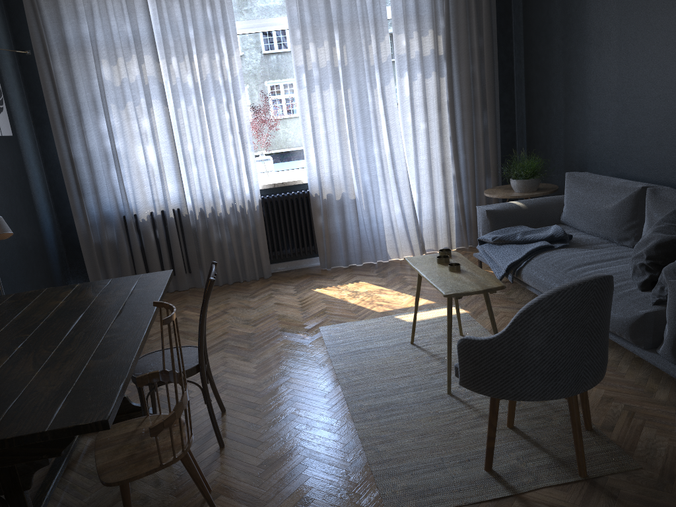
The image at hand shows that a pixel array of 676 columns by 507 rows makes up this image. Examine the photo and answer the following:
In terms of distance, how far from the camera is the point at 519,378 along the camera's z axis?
6.92 ft

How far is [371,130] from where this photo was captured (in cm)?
515

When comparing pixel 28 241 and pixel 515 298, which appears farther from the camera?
pixel 28 241

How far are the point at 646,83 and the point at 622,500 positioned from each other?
2.75 m

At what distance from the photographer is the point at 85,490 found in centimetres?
252

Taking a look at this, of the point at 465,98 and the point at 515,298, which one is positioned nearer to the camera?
the point at 515,298

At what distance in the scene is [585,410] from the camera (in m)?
2.49

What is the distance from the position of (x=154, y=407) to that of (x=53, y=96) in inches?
121

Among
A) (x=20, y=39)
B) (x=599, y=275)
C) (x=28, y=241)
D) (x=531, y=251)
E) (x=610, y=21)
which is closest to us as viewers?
(x=599, y=275)

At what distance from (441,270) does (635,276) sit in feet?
3.18

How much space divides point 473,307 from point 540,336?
2.06 m

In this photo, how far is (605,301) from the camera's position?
206 cm

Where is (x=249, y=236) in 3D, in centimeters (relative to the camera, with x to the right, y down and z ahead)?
(-79, -24, 522)

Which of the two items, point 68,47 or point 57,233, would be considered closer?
point 68,47

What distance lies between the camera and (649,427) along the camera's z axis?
2.50m

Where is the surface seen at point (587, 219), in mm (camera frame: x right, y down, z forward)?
(1663, -289, 3896)

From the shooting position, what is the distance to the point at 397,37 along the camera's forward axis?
505cm

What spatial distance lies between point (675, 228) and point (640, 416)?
982 mm

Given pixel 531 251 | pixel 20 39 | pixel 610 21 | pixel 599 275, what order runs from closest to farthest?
pixel 599 275, pixel 531 251, pixel 610 21, pixel 20 39

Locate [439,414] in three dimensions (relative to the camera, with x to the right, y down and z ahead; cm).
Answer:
(48, 72, 277)

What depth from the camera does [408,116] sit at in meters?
5.23

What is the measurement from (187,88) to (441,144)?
2.27 meters

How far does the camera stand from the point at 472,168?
540 centimetres
